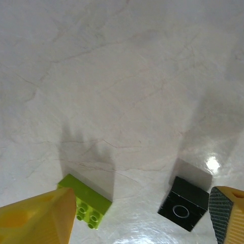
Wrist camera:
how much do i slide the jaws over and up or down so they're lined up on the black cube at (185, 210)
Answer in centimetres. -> 3.5 cm to the right / 6.2 cm down
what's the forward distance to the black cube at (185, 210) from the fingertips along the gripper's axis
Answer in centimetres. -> about 4.5 cm
